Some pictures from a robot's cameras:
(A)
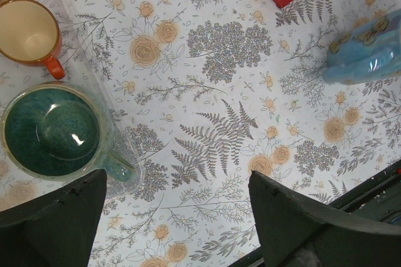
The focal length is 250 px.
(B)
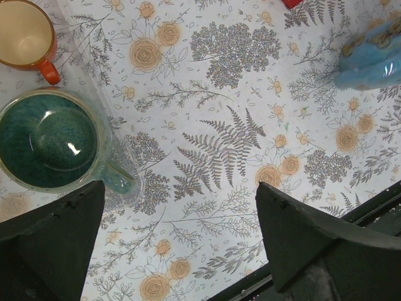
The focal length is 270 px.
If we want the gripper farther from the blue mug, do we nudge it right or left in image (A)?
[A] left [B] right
[A] left
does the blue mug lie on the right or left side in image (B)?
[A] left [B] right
[B] right
